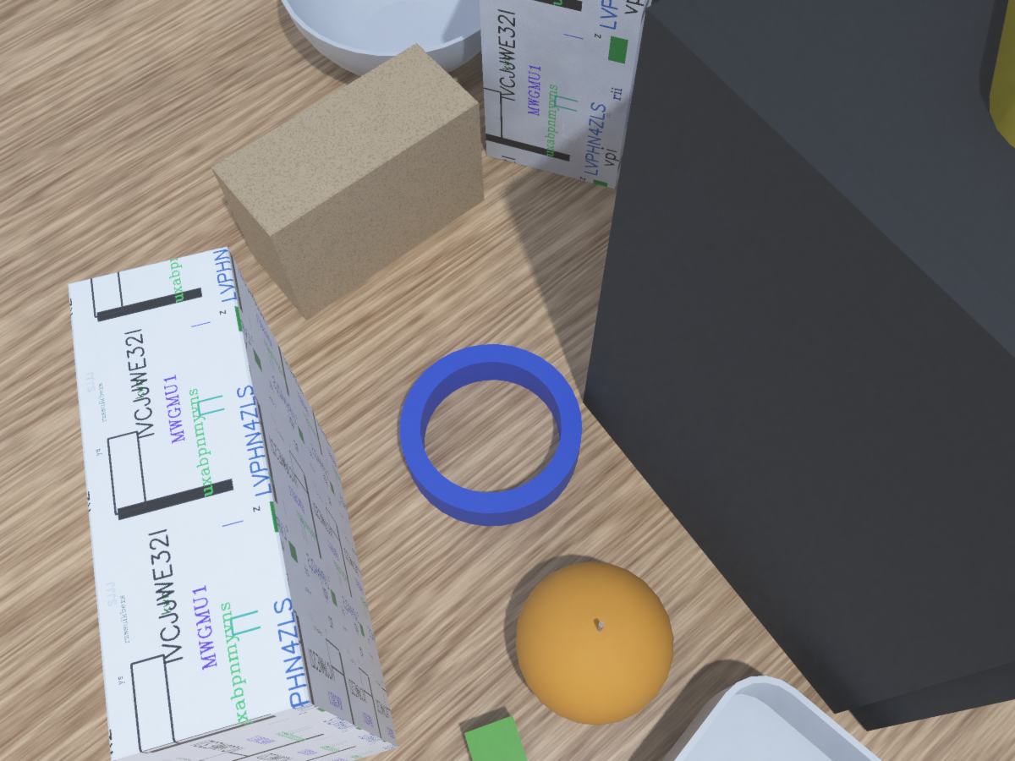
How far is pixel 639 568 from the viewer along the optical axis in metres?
0.48

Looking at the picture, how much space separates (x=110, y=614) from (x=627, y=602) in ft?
0.74

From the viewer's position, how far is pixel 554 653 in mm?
404

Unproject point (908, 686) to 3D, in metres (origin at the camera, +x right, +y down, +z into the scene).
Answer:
(0.159, 0.121, 0.363)

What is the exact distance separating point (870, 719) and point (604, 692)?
0.444 feet

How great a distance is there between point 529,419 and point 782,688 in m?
0.19

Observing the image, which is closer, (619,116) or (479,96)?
(619,116)

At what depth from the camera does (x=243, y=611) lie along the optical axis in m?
0.27

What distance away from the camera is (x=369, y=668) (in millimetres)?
412

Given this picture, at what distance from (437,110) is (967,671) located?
366 millimetres

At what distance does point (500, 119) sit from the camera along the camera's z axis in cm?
56.1

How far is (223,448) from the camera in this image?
0.29 m

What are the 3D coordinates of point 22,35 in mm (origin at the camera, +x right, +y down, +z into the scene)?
(-343, -245, 647)

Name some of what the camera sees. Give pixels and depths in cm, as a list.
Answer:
- box (357,178): 48.0 cm

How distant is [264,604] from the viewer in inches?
10.50

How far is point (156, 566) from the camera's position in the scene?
10.71 inches

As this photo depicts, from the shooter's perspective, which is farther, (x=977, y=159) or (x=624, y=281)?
(x=624, y=281)

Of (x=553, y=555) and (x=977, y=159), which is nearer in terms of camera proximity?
(x=977, y=159)
